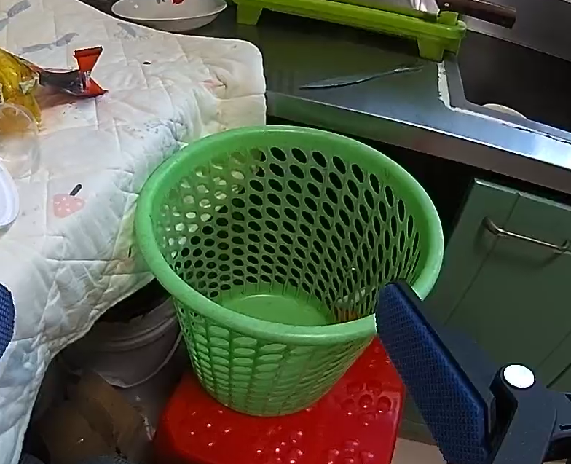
the surface at [306, 377] depth (from camera): 40 centimetres
the surface at [569, 213] → the surface at [391, 320] length: 50 centimetres
real distance the surface at [530, 25] to the surface at [320, 361]: 80 centimetres
the surface at [382, 199] vs the surface at [320, 361] nearer: the surface at [320, 361]
the surface at [530, 25] z-depth: 75 centimetres
the surface at [569, 213] minus the surface at [391, 320] depth: 37 centimetres
